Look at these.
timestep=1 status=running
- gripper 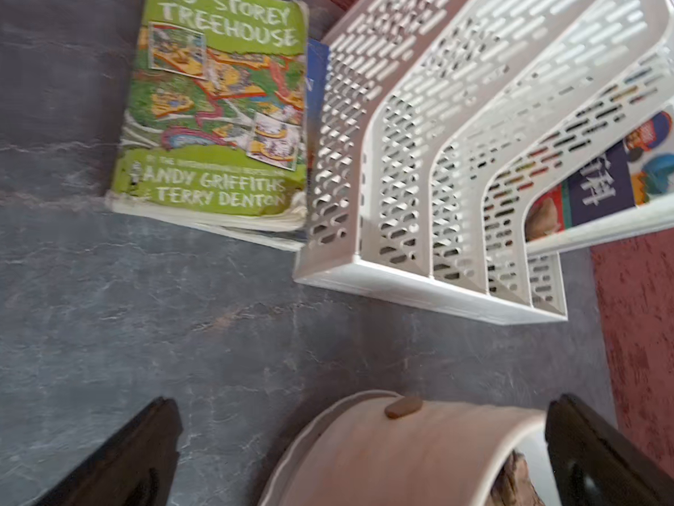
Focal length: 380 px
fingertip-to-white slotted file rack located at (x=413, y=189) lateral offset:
right by 4.8 cm
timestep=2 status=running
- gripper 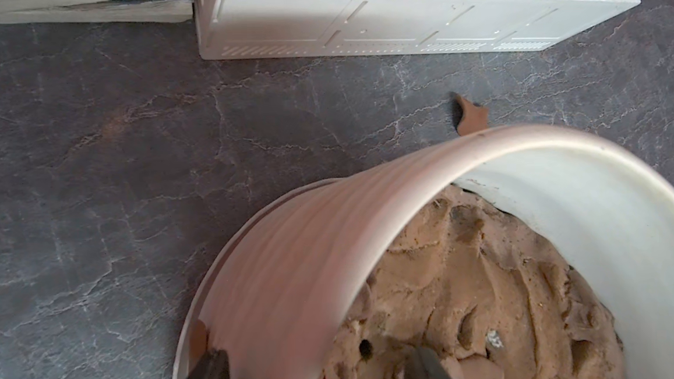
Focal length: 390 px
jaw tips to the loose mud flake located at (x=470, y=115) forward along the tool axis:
24.6 cm
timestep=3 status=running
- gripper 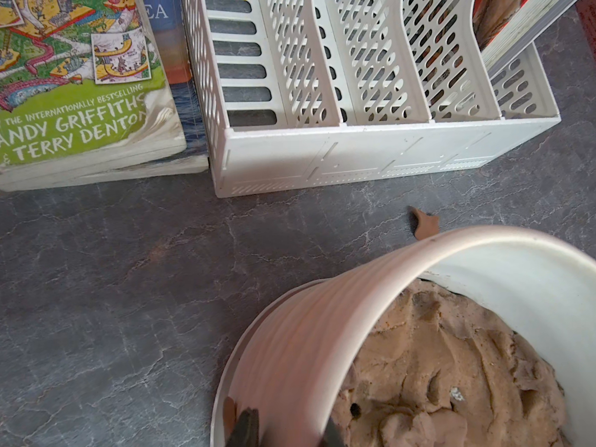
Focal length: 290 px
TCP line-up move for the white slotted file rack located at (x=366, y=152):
right by 6.8 cm and up by 5.2 cm
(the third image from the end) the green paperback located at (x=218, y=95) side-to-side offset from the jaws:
left by 11.2 cm
